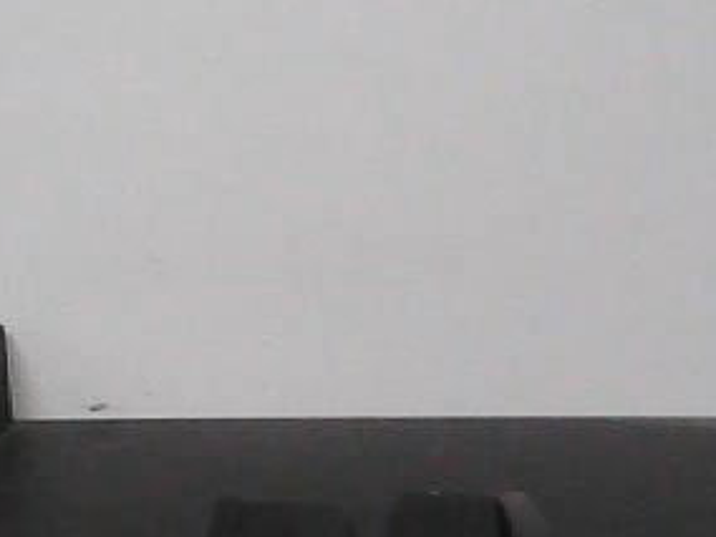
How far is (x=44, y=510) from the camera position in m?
0.716

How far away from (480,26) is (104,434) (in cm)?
36.6

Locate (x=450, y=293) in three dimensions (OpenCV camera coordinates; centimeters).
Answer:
(6.2, 1.7, 84.2)

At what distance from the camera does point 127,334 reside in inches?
33.44

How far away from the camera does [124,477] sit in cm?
76.0

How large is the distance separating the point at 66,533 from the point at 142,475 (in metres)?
0.085

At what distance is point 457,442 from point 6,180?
344 millimetres

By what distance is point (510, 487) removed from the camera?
733 mm

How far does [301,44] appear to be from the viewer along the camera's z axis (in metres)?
0.807

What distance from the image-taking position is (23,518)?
704 mm

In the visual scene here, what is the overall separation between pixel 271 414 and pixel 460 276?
0.532 ft

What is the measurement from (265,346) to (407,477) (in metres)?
0.152

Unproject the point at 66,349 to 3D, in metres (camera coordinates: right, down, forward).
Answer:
(-0.198, 0.055, 0.852)

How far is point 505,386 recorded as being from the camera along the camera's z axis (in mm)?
857

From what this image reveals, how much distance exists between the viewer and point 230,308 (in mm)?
845

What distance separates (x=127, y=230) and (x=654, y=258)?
353 millimetres

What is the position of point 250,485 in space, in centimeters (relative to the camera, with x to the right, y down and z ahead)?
(-6.4, 12.9, 74.4)

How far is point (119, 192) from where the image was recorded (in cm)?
82.8
